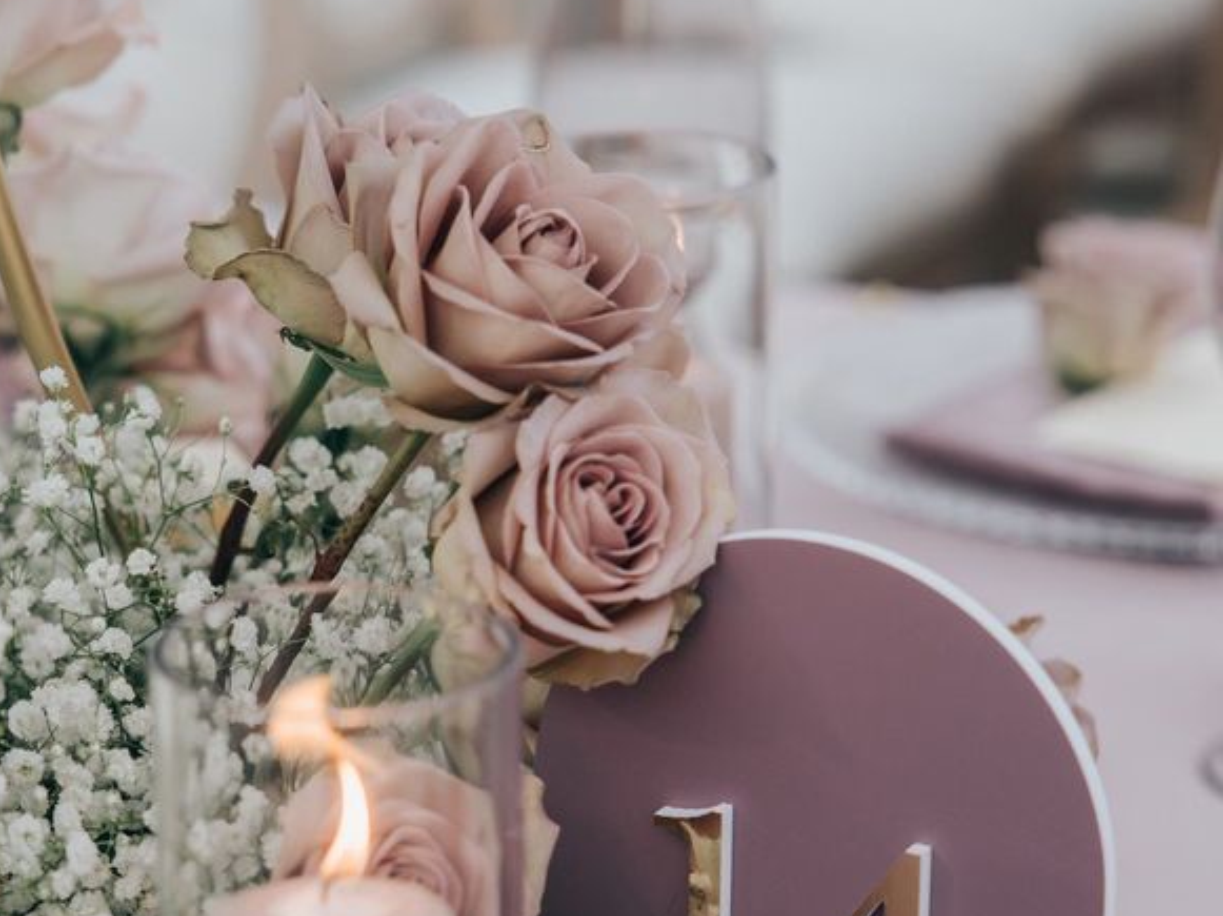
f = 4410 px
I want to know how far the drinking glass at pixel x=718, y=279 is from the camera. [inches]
46 in
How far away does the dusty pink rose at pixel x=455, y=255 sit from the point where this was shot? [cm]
80 cm
